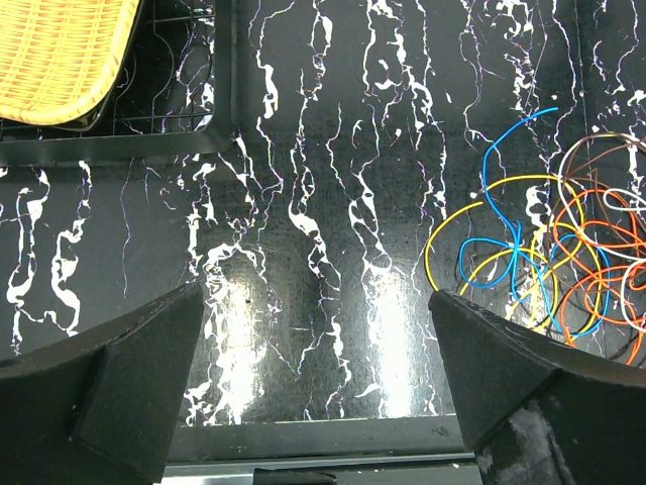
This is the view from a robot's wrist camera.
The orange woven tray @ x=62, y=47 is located 13 in from the end effector's fingertips.
